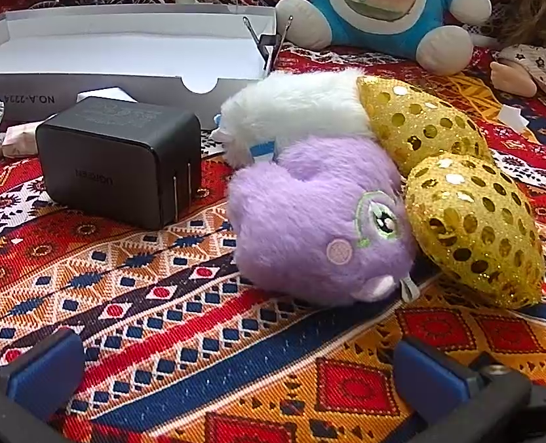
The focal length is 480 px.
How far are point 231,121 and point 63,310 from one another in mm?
122

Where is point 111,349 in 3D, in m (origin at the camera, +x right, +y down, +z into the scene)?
(-0.052, 0.042, 0.149)

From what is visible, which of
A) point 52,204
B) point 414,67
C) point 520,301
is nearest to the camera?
point 520,301

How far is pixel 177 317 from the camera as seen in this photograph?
16.4 centimetres

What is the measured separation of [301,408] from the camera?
13.7 cm

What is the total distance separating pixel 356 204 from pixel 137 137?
8.9cm

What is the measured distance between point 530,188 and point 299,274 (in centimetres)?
18.2

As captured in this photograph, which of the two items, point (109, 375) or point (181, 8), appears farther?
point (181, 8)

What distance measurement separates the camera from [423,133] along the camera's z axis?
19.1cm

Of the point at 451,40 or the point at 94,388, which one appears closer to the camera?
the point at 94,388

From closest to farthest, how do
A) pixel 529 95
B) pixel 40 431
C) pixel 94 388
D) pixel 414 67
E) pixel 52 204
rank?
pixel 40 431 → pixel 94 388 → pixel 52 204 → pixel 529 95 → pixel 414 67

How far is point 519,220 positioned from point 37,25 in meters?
0.50

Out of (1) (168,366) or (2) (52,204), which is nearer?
(1) (168,366)

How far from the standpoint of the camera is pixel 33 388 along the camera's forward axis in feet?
0.32

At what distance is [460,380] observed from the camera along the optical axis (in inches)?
3.63

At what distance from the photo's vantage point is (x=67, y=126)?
0.20m

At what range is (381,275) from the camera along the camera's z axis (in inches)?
6.44

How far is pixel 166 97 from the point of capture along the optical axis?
0.27 metres

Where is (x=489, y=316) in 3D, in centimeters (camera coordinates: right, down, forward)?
(8.5, 3.7, 17.4)

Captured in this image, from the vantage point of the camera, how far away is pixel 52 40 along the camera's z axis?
1.447 feet

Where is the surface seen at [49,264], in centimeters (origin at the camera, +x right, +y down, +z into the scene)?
(-8.9, 1.7, 18.0)

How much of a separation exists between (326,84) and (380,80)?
0.080ft

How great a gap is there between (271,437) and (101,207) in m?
0.13
